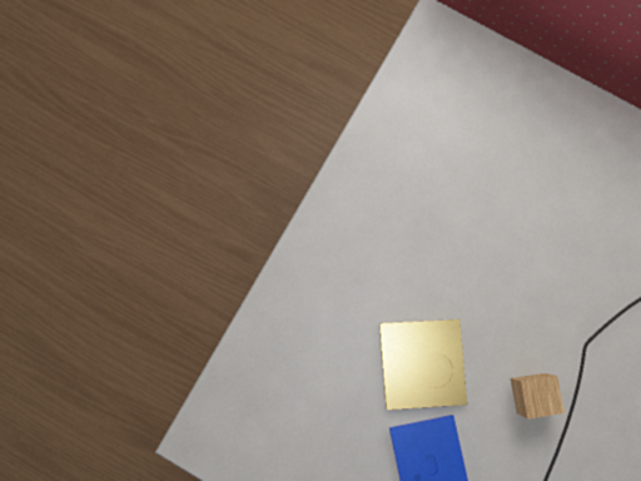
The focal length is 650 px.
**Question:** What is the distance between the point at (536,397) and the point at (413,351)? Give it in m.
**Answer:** 0.16

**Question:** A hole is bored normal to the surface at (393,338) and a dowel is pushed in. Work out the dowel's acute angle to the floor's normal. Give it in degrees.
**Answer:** 0

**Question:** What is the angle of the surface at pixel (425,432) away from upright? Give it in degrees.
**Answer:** 90

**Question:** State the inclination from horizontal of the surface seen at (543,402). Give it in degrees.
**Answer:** 0

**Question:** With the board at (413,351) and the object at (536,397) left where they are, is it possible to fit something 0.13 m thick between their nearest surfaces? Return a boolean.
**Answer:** False

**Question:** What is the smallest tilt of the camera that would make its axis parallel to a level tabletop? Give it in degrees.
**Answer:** 83

